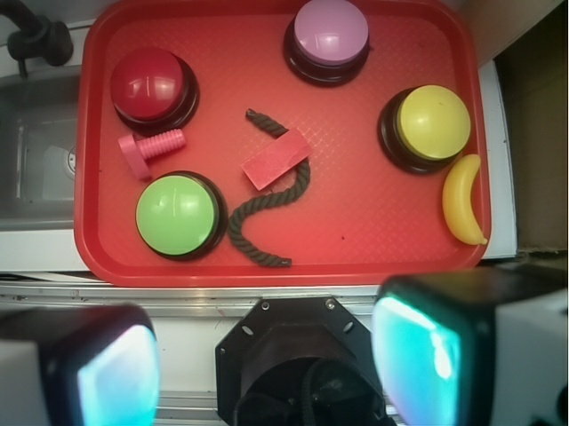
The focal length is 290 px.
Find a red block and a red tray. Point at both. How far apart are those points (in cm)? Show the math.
Red block: at (276, 160), depth ≈ 27.0 cm
Red tray: at (356, 240), depth ≈ 29.0 cm
Difference across the image ≈ 11.0 cm
Depth difference = 29.0 - 27.0 = 2.0 cm
Total distance = √(difference across the image² + depth difference²) = √(11.0² + 2.0²) = 11.2 cm
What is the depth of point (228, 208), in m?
0.29
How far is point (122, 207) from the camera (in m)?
0.29
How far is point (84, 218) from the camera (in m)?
0.28
